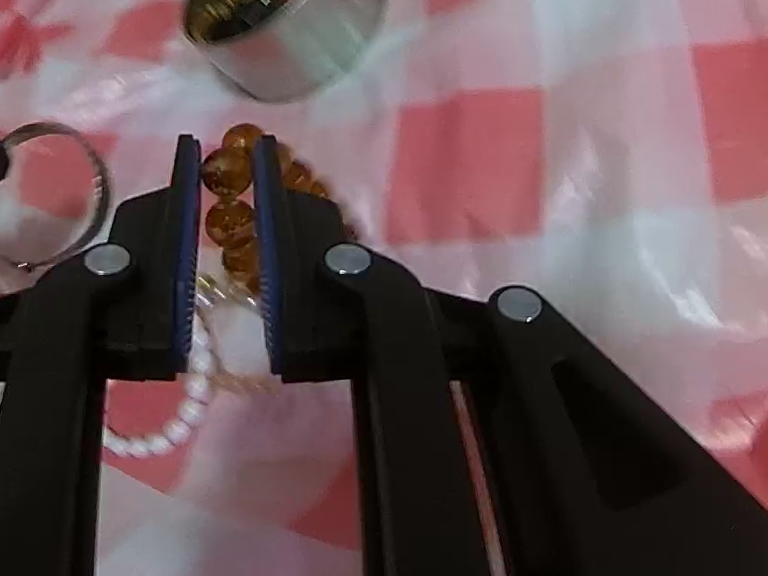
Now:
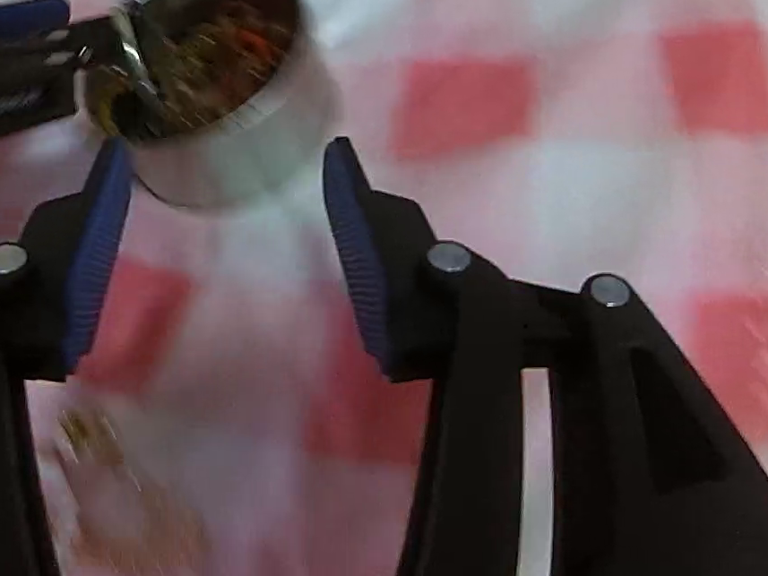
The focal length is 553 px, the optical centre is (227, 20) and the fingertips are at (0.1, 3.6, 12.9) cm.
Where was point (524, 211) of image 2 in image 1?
[532, 17]
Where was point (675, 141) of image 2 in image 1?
out of view
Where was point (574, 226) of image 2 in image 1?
[573, 15]
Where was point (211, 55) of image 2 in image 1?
out of view
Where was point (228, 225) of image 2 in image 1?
[315, 101]
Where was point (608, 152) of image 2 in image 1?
out of view
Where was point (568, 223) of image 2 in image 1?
[568, 14]
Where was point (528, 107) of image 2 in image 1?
out of view
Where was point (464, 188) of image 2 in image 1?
[483, 15]
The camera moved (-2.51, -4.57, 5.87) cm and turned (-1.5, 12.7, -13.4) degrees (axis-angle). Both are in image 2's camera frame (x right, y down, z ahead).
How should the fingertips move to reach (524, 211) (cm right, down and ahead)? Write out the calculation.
Match in image 1: (532, 17)
Lens distortion: too large to triangulate
Estimated depth ≈ 14.9 cm
Right of the camera ≈ 9.4 cm
Down from the camera ≈ 6.0 cm
From the fingertips = (right, down, depth) - fingertips = (9.4, 6.0, 14.9) - (0.1, 3.6, 12.9) = (9.3, 2.4, 2.0) cm
Is that point where the fingertips would close? no
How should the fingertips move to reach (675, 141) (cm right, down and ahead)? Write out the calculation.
Match in image 1: out of view, so can't triangulate
Estimated depth ≈ 14.0 cm
Right of the camera ≈ 15.4 cm
Down from the camera ≈ 4.1 cm
From the fingertips = (right, down, depth) - fingertips = (15.4, 4.1, 14.0) - (0.1, 3.6, 12.9) = (15.3, 0.5, 1.1) cm
Is that point where the fingertips would close? no
